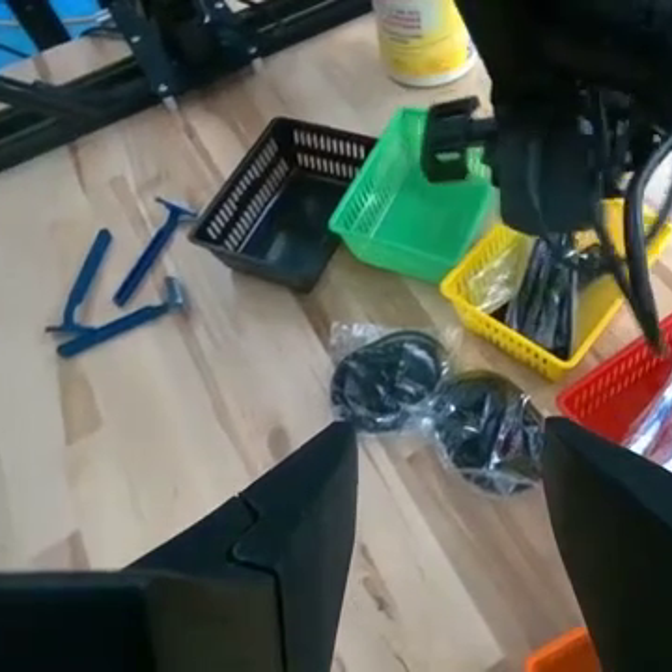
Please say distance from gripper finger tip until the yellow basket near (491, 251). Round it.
The gap is 38 centimeters.

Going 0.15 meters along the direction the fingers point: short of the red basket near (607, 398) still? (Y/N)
Y

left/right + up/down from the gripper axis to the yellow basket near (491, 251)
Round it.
It's 6 centimeters to the right and 5 centimeters down in the gripper's frame.

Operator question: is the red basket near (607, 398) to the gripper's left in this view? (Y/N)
N

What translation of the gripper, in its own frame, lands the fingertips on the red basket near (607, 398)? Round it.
In gripper coordinates, the offset from the fingertips to the red basket near (607, 398) is 14 centimeters to the right, 14 centimeters down and 30 centimeters forward.

